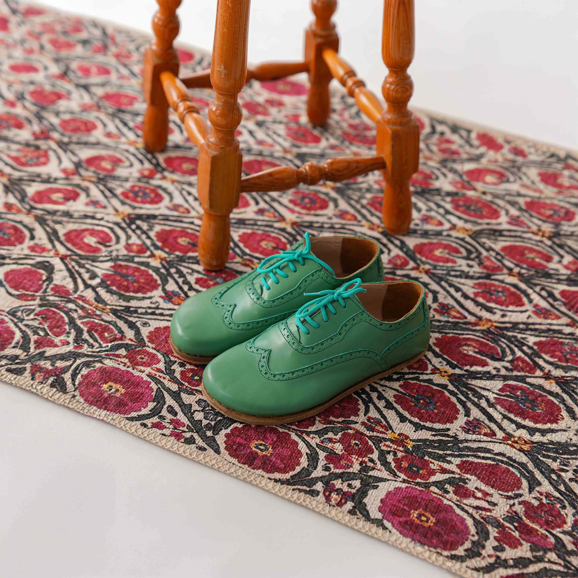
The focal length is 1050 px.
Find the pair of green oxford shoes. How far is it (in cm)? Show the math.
Position in the image: (300, 330)
Opposite edges: (181, 358), (423, 297)
Span in the image = √((423 − 181)² + (358 − 297)²) = 250 px
Real span ≈ 26.6 cm
Distance = focal length × real span ÷ span in the image = 1050 × 26.6 ÷ 250 = 111.7 cm
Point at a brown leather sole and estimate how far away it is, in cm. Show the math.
Position in the image: (306, 411)
Opposite edges: (228, 417), (424, 354)
Span in the image = √((424 − 228)² + (417 − 354)²) = 206 px
Real span ≈ 21.0 cm
Distance = focal length × real span ÷ span in the image = 1050 × 21.0 ÷ 206 = 107.0 cm
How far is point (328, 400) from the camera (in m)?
1.095
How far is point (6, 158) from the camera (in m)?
1.495
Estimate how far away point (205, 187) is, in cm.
123.7
